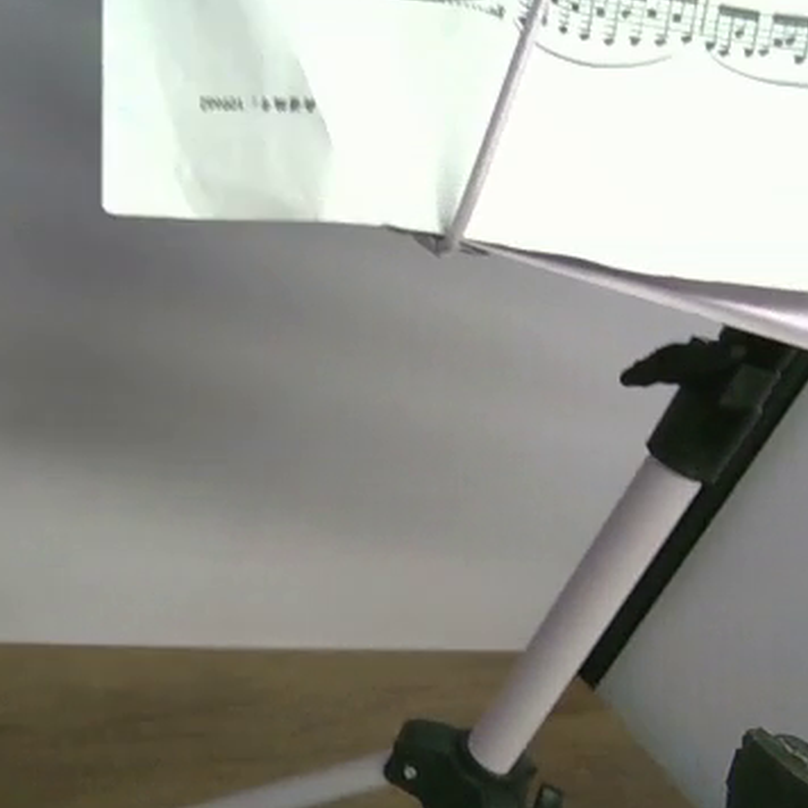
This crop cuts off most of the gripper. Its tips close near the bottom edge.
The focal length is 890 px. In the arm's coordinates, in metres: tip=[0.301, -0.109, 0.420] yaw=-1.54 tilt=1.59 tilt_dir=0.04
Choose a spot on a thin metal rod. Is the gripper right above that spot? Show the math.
Thin metal rod: at (362, 775)
Where the gripper would land: below the image
Gap right in the image ≈ 0.088 m
Gap up in the image ≈ 0.203 m
Image right, in the arm's axes = (cos(yaw), sin(yaw)) = (cos(-1.54), sin(-1.54)) = (0.031, -1.000)
Image up, in the arm's axes = (-sin(yaw), cos(yaw)) = (1.000, 0.031)
Move = gap right * image right + gap up * image up = 0.088 * (0.031, -1.000) + 0.203 * (1.000, 0.031) = (0.206, -0.082) m
Goal = tip + move = (0.301, -0.109) + (0.206, -0.082) = (0.507, -0.191) m
Distance to move = sqrt(0.206^2 + (-0.082)^2) = 0.222 m
Lined up (within 0.02 m)? 0.222 >= 0.02, so no
